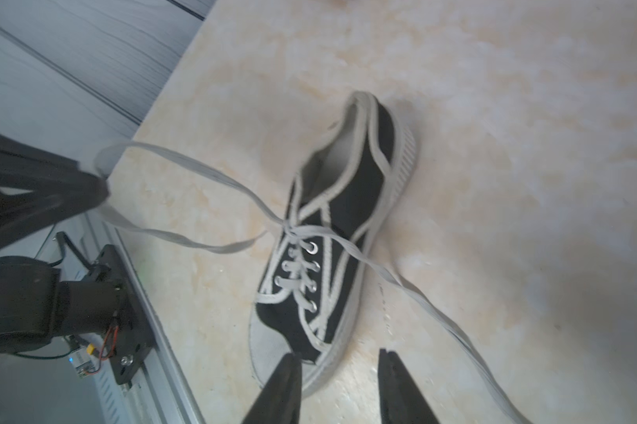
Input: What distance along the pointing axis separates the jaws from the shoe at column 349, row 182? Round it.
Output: about 0.11 m
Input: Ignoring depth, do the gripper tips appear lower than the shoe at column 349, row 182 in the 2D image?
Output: yes
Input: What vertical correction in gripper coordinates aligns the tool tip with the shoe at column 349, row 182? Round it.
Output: 0.02 m up
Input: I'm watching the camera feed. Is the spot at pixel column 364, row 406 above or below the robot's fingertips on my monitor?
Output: below
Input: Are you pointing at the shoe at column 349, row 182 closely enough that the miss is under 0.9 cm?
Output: no
